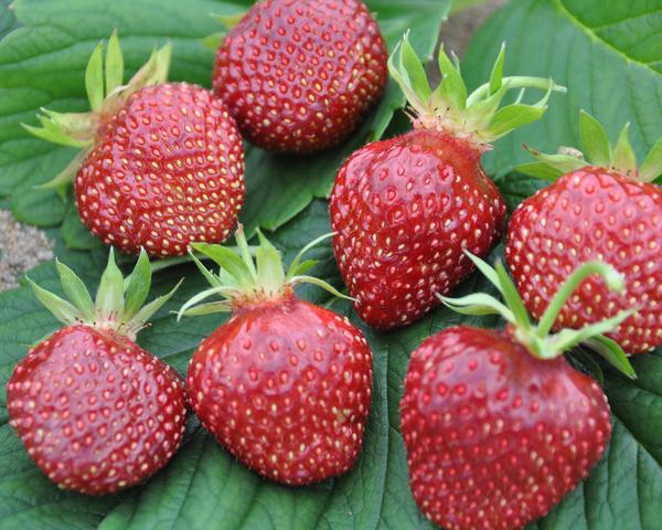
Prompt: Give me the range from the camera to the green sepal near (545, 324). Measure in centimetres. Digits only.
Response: 21.8

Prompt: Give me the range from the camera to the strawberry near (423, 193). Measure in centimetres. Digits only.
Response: 24.3

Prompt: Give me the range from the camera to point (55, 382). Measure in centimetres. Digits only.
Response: 23.3

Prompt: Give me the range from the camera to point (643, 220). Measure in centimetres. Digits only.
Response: 23.2

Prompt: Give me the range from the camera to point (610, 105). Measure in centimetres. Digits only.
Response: 28.4

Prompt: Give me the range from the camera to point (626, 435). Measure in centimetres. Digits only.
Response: 24.0

